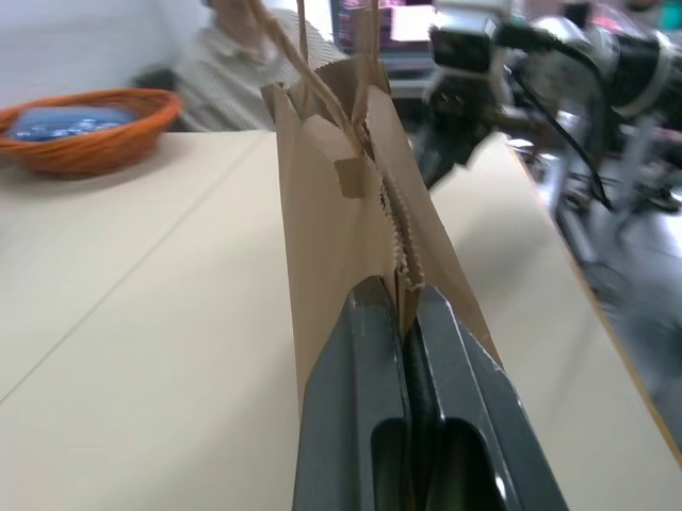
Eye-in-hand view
Q: Where along the depth axis is the surface at <477, 351>, counting from the camera (m)?
A: 0.067 m
Q: From this vantage point, how far off is the surface at <460, 77> (m)?
A: 0.298 m
Q: Can you tell how much farther the camera is from the surface at <628, 80> than from the surface at <305, 418> (m)?
A: 0.277 m
Q: What's the camera's distance to the seated person at <229, 54> (m)?
A: 0.903 m
Q: As seen in the photo, which lies farther from the camera: the surface at <424, 157> or the surface at <342, 190>?
A: The surface at <424, 157>
Q: Can you tell how far the surface at <601, 344> is from the camera (m)?
A: 0.315 m
